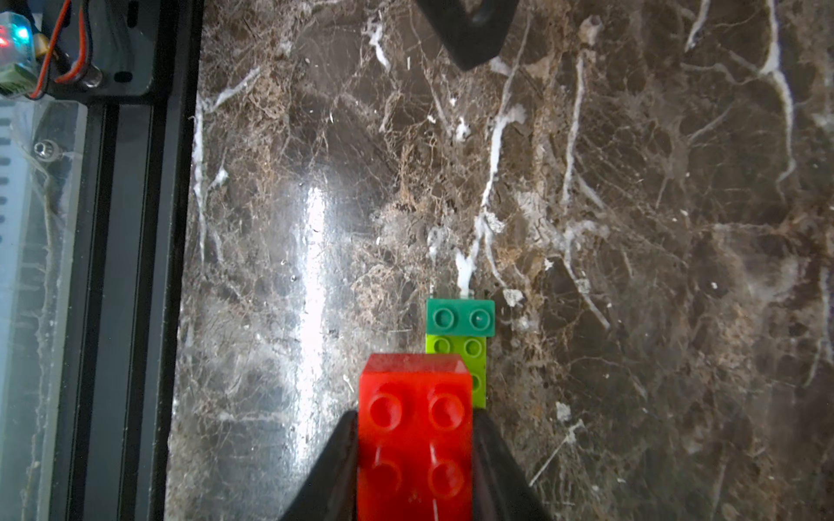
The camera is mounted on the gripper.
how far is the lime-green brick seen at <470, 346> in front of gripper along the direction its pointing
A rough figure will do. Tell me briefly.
0.05 m in the pointing direction.
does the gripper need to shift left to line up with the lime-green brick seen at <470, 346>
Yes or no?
no
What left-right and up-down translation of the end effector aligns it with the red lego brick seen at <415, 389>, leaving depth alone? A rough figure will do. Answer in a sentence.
You'd go 0.00 m to the left and 0.02 m up.
